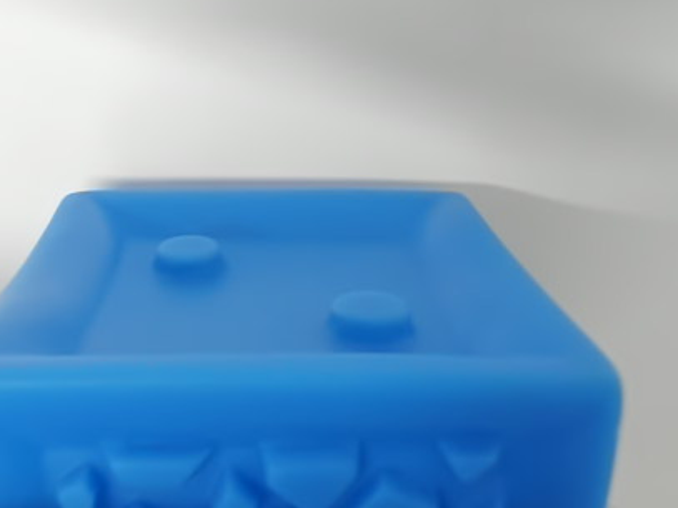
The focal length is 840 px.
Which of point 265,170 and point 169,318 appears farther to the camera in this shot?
point 265,170

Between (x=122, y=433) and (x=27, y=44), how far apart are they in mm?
64

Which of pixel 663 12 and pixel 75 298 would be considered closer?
pixel 75 298

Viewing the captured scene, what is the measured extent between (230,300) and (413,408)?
0.95 inches

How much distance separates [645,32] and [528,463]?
0.07 m

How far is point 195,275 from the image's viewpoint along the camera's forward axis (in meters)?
0.09

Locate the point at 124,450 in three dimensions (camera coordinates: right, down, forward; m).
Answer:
(-0.018, 0.017, 0.071)

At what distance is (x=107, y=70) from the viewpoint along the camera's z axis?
0.11 metres

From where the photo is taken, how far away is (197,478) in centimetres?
7.2

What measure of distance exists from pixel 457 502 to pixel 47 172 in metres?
0.07

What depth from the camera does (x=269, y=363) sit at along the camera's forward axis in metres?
0.07

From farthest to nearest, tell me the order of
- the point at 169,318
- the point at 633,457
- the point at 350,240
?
the point at 633,457, the point at 350,240, the point at 169,318

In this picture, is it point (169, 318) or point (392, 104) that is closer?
point (169, 318)

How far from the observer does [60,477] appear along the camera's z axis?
71 millimetres

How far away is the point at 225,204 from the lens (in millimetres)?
107

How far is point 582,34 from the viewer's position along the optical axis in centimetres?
11.5

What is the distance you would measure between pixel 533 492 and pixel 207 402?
3.0 centimetres

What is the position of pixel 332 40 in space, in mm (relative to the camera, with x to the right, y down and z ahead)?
(-1, -29, 113)

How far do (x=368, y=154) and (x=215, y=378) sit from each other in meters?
0.06

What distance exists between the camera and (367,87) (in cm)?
11.6

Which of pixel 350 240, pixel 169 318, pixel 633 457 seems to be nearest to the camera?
pixel 169 318

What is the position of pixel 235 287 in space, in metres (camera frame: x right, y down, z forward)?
(-0.011, 0.004, 0.089)

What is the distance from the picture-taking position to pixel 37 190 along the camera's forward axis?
118 mm
